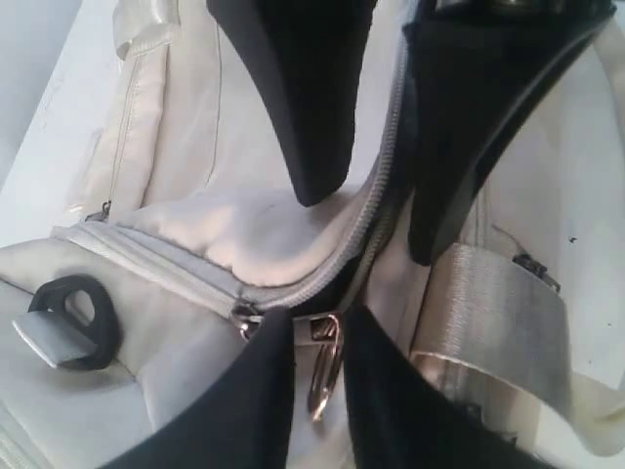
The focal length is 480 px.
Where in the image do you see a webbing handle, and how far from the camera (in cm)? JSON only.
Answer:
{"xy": [488, 327], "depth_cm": 14.2}

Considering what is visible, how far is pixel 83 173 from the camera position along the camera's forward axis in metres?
0.53

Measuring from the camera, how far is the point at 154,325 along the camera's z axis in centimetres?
18.9

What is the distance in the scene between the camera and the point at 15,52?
0.69 meters

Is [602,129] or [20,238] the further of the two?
[20,238]

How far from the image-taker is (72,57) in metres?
0.68

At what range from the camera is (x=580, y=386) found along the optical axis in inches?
9.01

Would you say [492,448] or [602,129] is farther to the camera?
[602,129]

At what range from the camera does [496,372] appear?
0.14 m

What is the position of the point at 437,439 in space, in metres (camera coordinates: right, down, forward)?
(0.017, 0.031, 0.065)

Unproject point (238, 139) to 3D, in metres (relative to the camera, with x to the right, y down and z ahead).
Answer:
(-0.050, -0.051, 0.334)

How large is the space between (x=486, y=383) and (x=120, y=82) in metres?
0.41

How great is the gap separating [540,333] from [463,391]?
2.9 centimetres

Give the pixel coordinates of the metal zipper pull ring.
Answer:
(324, 369)

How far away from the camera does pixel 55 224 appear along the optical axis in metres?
0.53

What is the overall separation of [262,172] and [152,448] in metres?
0.25

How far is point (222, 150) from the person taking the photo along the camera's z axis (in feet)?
1.12

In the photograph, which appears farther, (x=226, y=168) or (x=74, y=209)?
(x=74, y=209)

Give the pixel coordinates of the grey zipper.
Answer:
[376,200]

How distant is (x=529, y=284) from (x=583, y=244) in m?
0.13
